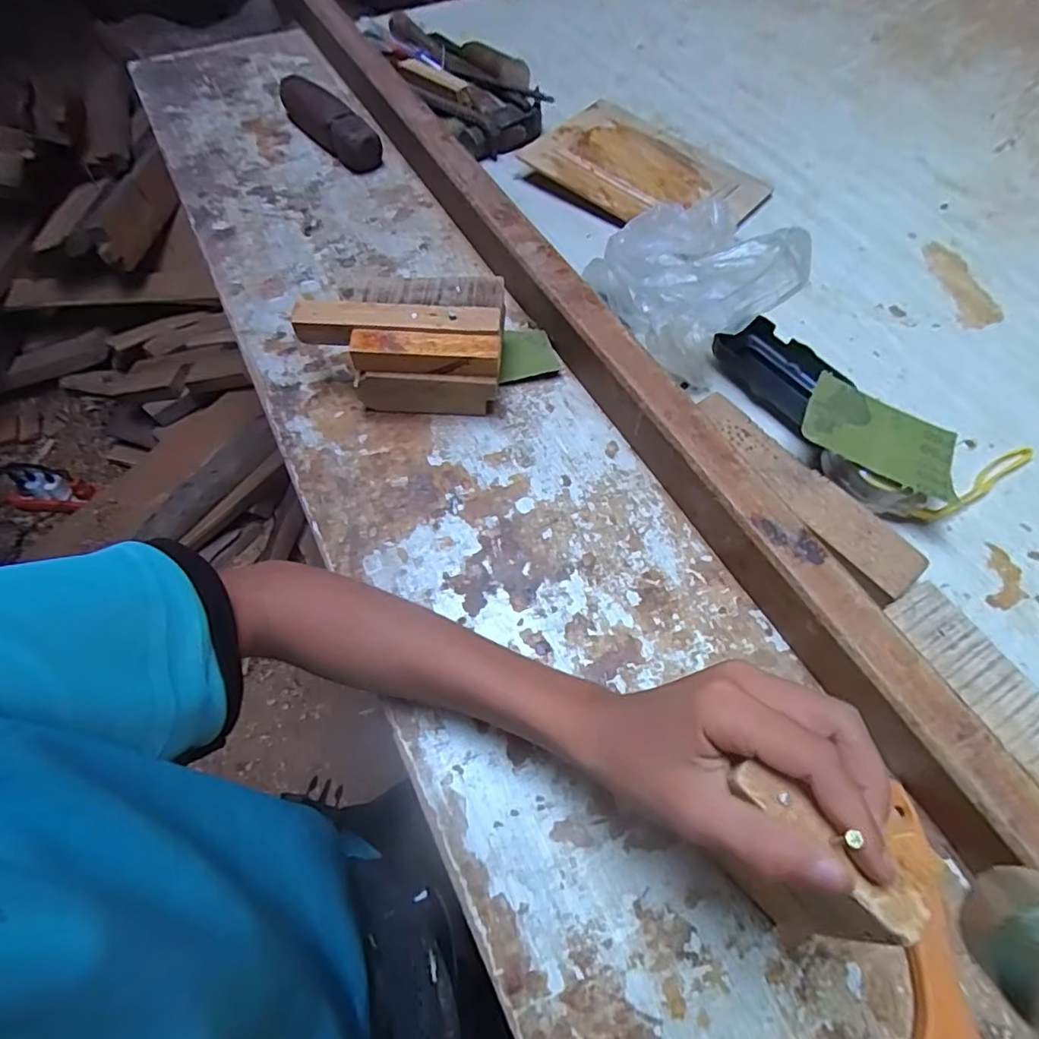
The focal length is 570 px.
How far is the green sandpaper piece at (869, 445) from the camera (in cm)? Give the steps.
Edges: (807, 403), (952, 473)
Actual size ~ 11.1 cm
Apparent size = sqrt((952 - 807)**2 + (473 - 403)**2) = 161 px
Depth = focal length * actual size / apparent size = 570 * 11.1 / 161 = 39.3 cm
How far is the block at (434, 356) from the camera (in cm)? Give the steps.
Edges: (349, 350), (501, 355)
Actual size ~ 10.9 cm
Apparent size = sqrt((501 - 349)**2 + (355 - 350)**2) = 152 px
Depth = focal length * actual size / apparent size = 570 * 10.9 / 152 = 40.9 cm
